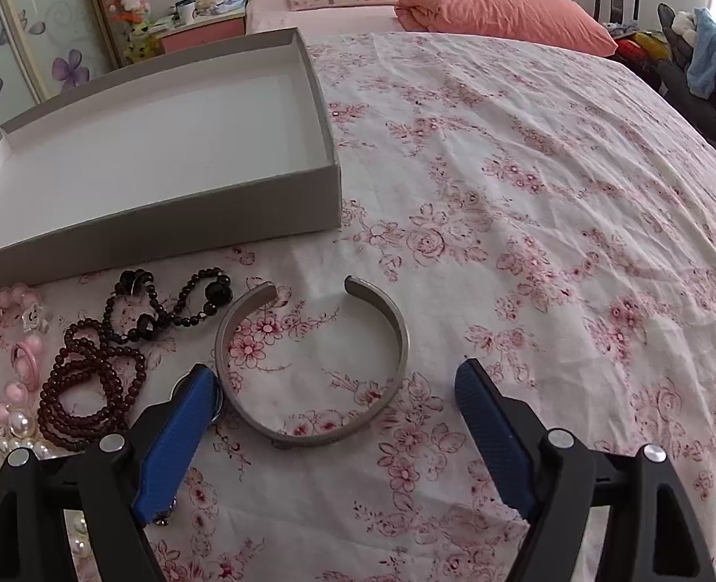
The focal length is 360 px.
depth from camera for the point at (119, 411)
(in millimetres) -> 108 mm.
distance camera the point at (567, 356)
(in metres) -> 0.125 m.
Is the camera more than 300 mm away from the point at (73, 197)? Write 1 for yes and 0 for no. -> 0
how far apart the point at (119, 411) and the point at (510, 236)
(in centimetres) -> 17.9 cm.
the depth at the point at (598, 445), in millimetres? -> 105 mm.
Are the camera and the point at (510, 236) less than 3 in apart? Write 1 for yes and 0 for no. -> 0
